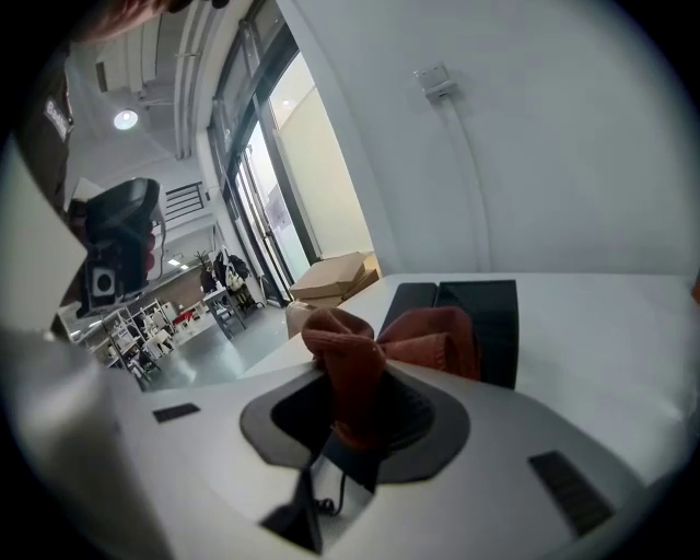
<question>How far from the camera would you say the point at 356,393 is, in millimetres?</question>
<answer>Approx. 83 mm</answer>
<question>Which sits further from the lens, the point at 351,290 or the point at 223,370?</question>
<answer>The point at 223,370</answer>
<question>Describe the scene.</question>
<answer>A wide, tilted fisheye view shows a gripper holding a soft reddish-brown item above a white surface, with a flat black object behind it. A plain pale wall fills the right side. On the left is a bright workspace with glass doors, cardboard boxes, shelving and ceiling lights.</answer>
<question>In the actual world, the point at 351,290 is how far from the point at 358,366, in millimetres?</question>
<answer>Approx. 427 mm</answer>
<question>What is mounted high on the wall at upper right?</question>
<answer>It is a small white box with a cable cover running down from it.</answer>
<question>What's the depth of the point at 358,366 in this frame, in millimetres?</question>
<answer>Approx. 84 mm</answer>
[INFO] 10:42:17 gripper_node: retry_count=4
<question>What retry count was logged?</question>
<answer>The logged retry count was 4.</answer>
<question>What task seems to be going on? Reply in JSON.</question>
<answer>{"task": "handling a soft reddish-brown item with a gripper over a white surface"}</answer>
